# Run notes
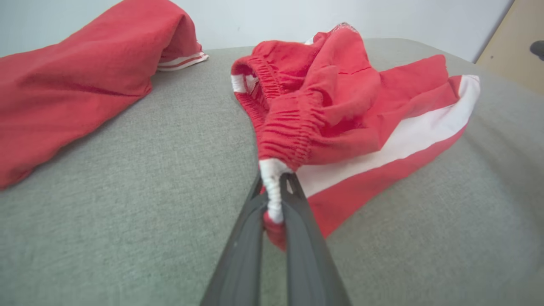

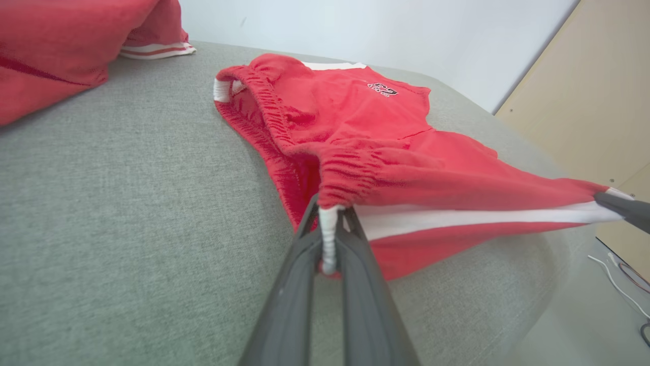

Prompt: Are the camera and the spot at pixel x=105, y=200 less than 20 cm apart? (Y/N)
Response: Y

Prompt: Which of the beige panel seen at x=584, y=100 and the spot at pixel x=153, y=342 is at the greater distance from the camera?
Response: The farther one is the beige panel seen at x=584, y=100.

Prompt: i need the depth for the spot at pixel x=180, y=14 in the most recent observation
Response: Around 22.5 cm.

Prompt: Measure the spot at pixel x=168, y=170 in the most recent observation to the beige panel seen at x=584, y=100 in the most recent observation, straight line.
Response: About 144.5 cm apart.

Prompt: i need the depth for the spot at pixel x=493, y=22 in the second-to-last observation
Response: Around 87.1 cm.

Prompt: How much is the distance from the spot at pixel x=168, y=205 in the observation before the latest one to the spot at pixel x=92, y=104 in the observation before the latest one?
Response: Best guess: 11.9 cm.

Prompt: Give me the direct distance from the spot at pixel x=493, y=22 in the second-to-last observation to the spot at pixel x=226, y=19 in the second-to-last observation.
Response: Close to 122.0 cm.

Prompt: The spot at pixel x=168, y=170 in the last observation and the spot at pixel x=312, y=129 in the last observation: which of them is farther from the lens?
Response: That would be the spot at pixel x=312, y=129 in the last observation.

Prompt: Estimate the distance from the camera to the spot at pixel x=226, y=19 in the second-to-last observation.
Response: Estimated at 50.9 cm.

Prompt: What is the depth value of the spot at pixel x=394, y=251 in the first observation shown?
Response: It's roughly 13.7 cm from the lens.

